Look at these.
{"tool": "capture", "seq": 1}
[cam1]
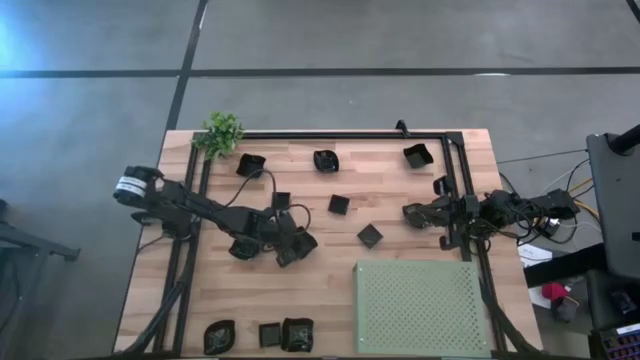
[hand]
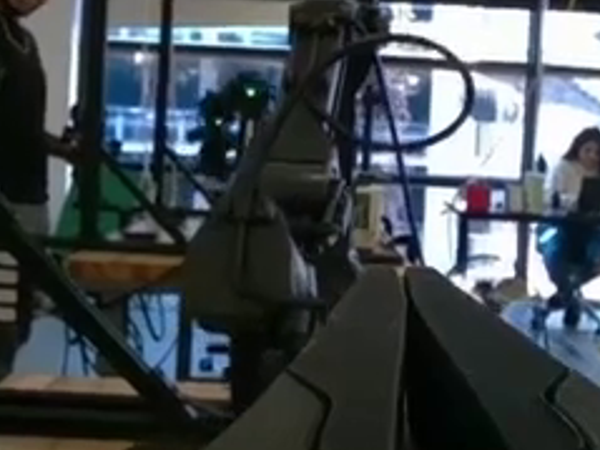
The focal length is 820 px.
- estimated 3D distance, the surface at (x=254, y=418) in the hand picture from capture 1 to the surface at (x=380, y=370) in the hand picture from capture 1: 1.4 cm.
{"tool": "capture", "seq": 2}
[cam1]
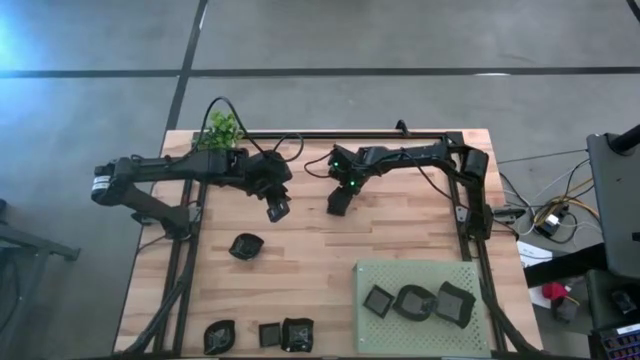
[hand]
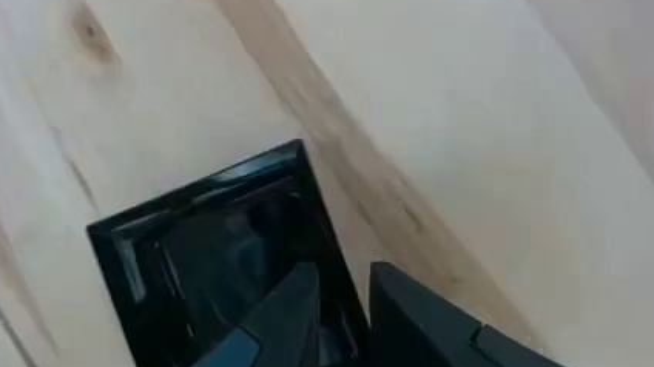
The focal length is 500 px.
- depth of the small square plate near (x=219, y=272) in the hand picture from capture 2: 12.3 cm.
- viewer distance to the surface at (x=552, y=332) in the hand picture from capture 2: 11.3 cm.
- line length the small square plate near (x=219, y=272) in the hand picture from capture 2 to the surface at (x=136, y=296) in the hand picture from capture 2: 2.3 cm.
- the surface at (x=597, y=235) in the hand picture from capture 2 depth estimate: 10.9 cm.
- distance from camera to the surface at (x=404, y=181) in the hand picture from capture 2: 11.9 cm.
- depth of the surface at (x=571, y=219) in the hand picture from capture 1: 422.7 cm.
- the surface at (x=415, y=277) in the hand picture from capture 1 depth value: 10.5 cm.
